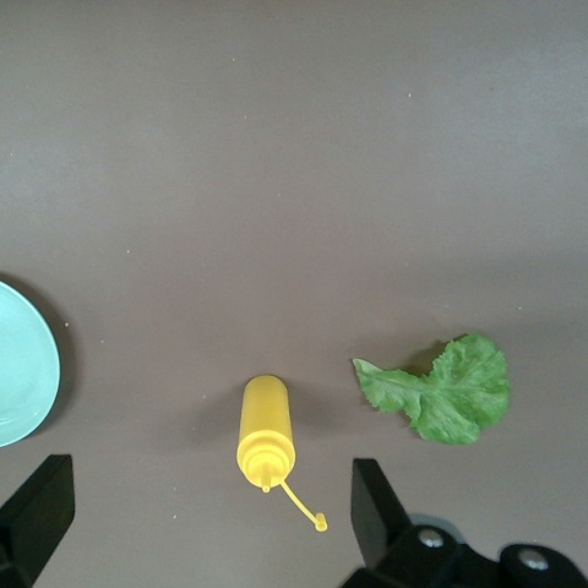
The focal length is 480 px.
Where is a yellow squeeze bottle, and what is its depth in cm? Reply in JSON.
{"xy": [265, 429], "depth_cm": 38.7}
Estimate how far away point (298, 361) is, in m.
0.510
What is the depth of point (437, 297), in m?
0.491
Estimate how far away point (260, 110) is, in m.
0.459
